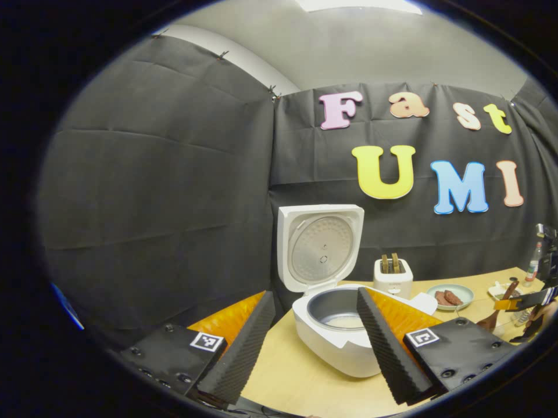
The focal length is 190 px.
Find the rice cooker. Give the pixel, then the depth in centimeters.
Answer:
(338, 342), 24.6 centimeters

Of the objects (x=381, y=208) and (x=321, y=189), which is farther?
(x=321, y=189)

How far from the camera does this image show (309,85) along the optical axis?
8.600 feet

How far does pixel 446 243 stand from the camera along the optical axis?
2.095ft

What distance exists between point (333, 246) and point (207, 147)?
74.8 centimetres

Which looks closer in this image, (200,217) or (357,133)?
(200,217)

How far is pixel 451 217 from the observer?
62.7 cm

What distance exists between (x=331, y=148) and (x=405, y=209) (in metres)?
0.58

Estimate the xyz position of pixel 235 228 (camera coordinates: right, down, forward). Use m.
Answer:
(-0.228, 0.113, 0.944)

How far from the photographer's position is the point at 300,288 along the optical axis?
0.46 m

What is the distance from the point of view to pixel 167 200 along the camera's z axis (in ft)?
2.10

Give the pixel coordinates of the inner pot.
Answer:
(338, 307)

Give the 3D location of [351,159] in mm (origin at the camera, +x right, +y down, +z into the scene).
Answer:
(395, -317, 933)

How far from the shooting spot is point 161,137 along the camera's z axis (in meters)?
0.58

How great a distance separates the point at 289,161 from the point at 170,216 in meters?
0.79

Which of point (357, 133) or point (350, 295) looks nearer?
point (350, 295)

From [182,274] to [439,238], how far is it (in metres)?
1.23

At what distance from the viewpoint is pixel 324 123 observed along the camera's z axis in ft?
3.43

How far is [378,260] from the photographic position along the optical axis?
646 millimetres
